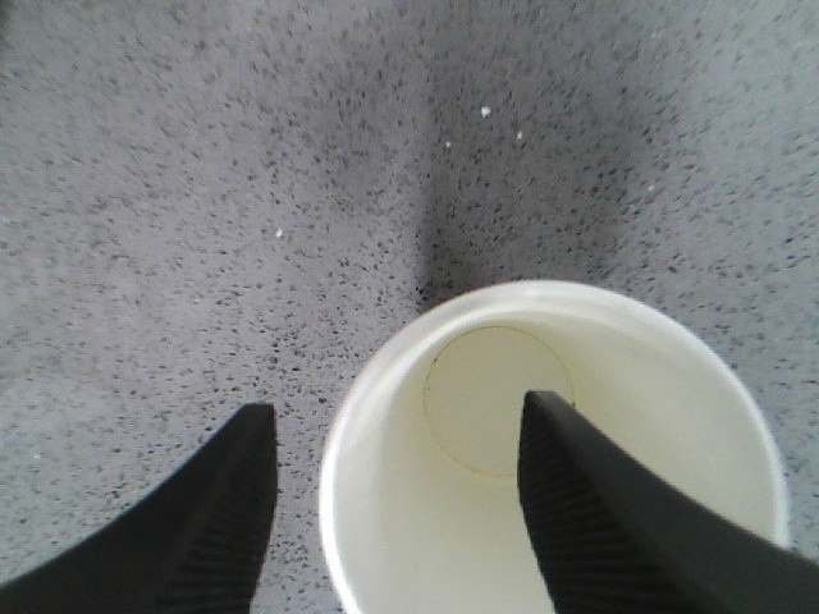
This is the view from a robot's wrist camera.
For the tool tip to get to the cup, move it 0.008m to the right, 0.055m down and 0.032m forward.
